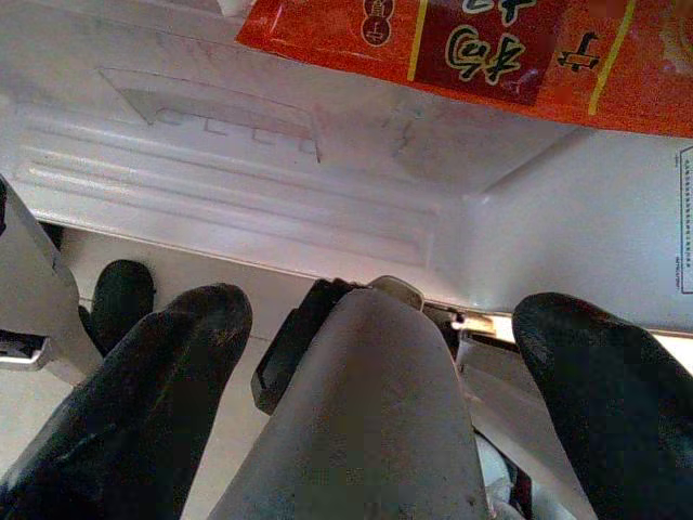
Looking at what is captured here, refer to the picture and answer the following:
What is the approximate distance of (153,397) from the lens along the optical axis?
0.208 ft

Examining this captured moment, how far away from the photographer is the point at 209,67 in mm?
282

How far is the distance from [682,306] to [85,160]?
1.630ft

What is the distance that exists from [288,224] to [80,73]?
213mm

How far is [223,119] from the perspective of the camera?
16.02 inches

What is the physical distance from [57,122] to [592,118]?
19.07 inches

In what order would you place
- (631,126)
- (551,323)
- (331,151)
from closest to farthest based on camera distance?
(551,323) < (631,126) < (331,151)

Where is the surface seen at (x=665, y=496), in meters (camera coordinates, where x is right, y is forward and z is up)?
(0.044, 0.060, -0.033)

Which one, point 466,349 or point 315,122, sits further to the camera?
point 466,349

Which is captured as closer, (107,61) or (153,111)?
(107,61)

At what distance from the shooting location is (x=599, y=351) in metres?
0.075

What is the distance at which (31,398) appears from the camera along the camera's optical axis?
1.815 feet

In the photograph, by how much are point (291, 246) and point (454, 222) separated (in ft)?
0.542

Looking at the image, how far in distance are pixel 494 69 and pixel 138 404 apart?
0.477 ft

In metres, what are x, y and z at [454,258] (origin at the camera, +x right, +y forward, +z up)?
(0.109, 0.440, -0.002)

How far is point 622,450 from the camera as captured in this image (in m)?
0.068

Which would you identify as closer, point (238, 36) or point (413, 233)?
point (238, 36)

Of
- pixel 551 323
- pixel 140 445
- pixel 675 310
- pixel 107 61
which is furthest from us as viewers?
pixel 107 61

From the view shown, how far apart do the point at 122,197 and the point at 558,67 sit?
42.5 cm

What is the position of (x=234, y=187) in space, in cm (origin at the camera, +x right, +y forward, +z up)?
(-11.3, 44.2, 6.9)

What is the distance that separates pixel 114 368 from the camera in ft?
0.214

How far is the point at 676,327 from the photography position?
0.611 feet

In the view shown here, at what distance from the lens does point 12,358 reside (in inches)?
13.70
